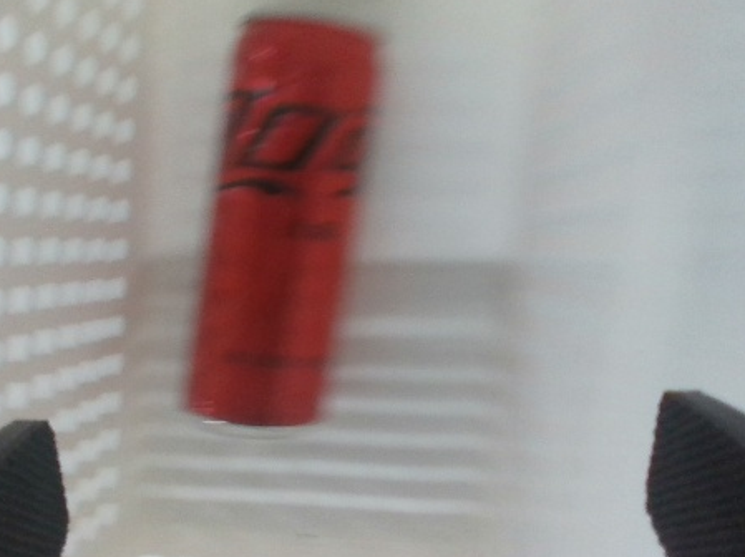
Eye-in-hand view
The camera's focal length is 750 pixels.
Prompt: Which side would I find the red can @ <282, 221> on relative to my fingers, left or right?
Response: From what I can see, left.

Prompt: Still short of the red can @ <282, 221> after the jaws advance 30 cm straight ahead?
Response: Nope.

